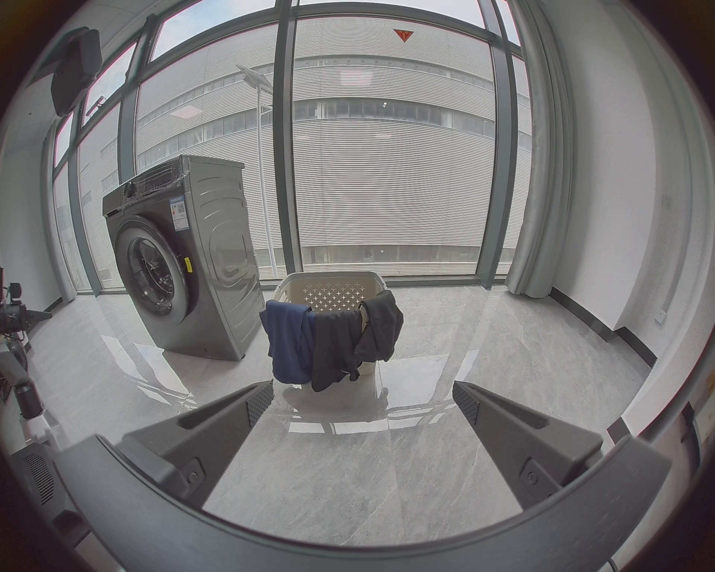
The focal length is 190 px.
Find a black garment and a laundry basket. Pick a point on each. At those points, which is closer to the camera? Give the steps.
Black garment: at (381, 334), depth ≈ 55.0 cm
Laundry basket: at (324, 291), depth ≈ 80.8 cm
Comparison: 55.0 < 80.8
Answer: black garment
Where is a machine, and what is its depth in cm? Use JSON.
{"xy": [182, 245], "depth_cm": 49.9}
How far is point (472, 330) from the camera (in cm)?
95.4
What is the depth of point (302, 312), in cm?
54.1
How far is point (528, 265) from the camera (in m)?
1.13
